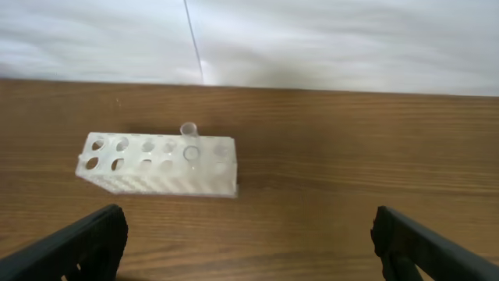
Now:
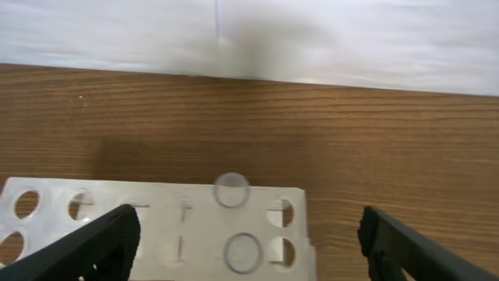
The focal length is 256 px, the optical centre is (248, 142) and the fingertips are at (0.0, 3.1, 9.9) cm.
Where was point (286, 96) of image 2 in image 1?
[247, 96]
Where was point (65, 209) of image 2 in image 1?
[115, 147]
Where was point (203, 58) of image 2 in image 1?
[192, 74]
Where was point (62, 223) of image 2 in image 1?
[114, 153]
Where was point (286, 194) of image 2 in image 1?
[224, 141]
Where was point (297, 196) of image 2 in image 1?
[230, 142]
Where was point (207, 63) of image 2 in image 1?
[195, 77]
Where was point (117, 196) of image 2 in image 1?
[139, 142]
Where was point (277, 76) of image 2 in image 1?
[242, 84]
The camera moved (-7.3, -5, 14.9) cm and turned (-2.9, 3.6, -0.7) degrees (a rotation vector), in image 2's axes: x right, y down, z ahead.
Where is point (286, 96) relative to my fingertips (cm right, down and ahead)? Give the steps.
In image 1: (247, 96)
Lens distortion: small
Corrected for the turn = (247, 96) rotated by (2.9, -3.6, 0.7) degrees = (231, 82)
Parallax in x = 231 - 286 = -55 px
Pixels from centre = 231 - 248 = -17 px
Depth = (focal length * move right - pixels from centre * move ahead) / parallax = (256 * (-7.3) - (-17) * 14.9) / (-55) = (-1868.8 - (-253.3)) / (-55) = -1615.5 / (-55) = 29.4 cm
Right of the camera = (x - centre x) * depth / focal length = (286 - 248) * 29.4 / 256 = 4.4 cm
Down from the camera = (y - centre y) * depth / focal length = (96 - 142) * 29.4 / 256 = -5.3 cm
From the fingertips = (right, down, depth) - fingertips = (4.4, -5.3, 29.4) - (0.0, 3.1, 9.9) = (4.4, -8.4, 19.5) cm
Between the fingers? no
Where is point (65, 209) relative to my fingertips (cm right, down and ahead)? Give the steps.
In image 1: (115, 147)
Lens distortion: small
Corrected for the turn = (115, 147) rotated by (2.9, -3.6, 0.7) degrees = (94, 132)
Parallax in y = 132 - 209 = -77 px
Pixels from centre = 132 - 142 = -10 px
Depth = (focal length * move down - pixels from centre * move ahead) / parallax = (256 * (-5) - (-10) * 14.9) / (-77) = (-1280 - (-149)) / (-77) = -1131 / (-77) = 14.7 cm
Right of the camera = (x - centre x) * depth / focal length = (65 - 248) * 14.7 / 256 = -10.5 cm
Down from the camera = (y - centre y) * depth / focal length = (209 - 142) * 14.7 / 256 = 3.8 cm
From the fingertips = (right, down, depth) - fingertips = (-10.5, 3.8, 14.7) - (0.0, 3.1, 9.9) = (-10.5, 0.7, 4.8) cm
Between the fingers? no
